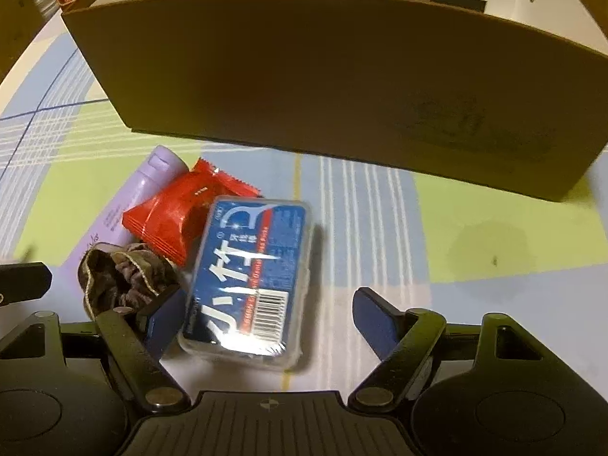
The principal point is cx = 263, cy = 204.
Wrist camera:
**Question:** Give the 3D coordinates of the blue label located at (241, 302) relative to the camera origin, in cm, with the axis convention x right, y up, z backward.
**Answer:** (-1.2, -4.3, -15.7)

